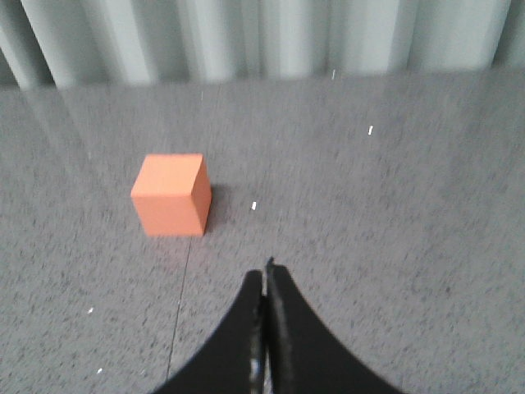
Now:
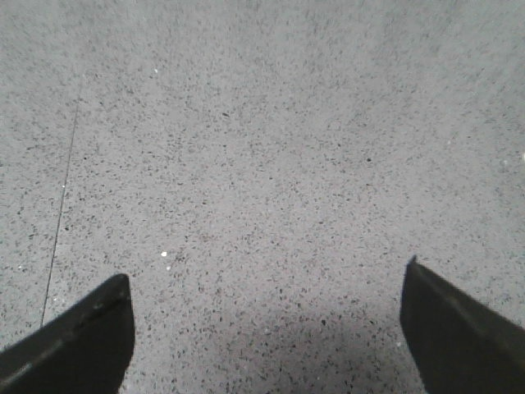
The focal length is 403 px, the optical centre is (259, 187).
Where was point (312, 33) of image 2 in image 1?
[385, 173]
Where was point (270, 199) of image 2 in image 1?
[354, 326]
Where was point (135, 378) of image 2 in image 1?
out of view
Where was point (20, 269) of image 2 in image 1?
[143, 374]
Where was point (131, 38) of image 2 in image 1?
[234, 179]
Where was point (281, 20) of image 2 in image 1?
[358, 162]
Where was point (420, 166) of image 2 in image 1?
[499, 300]
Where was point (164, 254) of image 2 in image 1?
hidden
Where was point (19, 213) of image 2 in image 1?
[142, 326]
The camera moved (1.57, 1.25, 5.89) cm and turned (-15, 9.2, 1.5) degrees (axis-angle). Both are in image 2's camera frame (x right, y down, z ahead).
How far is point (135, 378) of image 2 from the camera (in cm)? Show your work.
Same point in image 1: out of view, so can't triangulate
Estimated depth ≈ 24.0 cm
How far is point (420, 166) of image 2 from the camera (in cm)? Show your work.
Same point in image 1: (499, 300)
Lens distortion: small
Corrected for the turn = (499, 300) rotated by (15, -9.2, -1.5) degrees = (413, 182)
Shift in y = 182 − 166 = 16 px
Pixels from centre = 182 − 187 = -5 px
Depth = (focal length × move down − pixels from centre × move ahead) ÷ shift = (403 × 1.25 − (-5) × 5.89) ÷ 16 = (503.75 − (-29.45)) ÷ 16 = 533.2 ÷ 16 = 33.3 cm
